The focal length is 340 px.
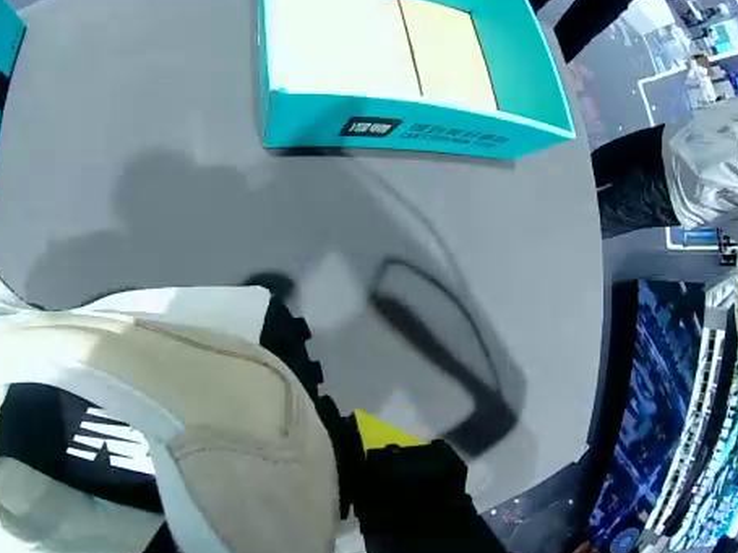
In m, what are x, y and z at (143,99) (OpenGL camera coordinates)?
(-0.265, 0.223, -0.313)

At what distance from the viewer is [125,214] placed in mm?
315

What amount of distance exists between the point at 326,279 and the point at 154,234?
207 mm

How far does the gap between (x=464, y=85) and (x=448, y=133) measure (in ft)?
0.548

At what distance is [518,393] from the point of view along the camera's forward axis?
508mm

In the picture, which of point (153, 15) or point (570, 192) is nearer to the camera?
point (153, 15)

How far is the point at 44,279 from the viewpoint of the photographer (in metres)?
0.276

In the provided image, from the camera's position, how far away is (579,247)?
0.557 meters

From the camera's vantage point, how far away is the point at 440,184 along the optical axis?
0.446 m

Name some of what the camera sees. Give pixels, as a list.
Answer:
- heel collar (234, 453)

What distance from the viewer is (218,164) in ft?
1.151

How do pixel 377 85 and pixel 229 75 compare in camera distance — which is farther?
pixel 377 85

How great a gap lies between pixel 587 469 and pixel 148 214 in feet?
8.924

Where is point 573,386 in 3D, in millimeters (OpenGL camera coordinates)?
(410, -208, -567)

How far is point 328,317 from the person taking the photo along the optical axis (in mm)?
398

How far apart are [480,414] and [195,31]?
686 millimetres

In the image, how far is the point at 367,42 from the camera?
401 mm

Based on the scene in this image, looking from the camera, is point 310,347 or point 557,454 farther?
point 557,454
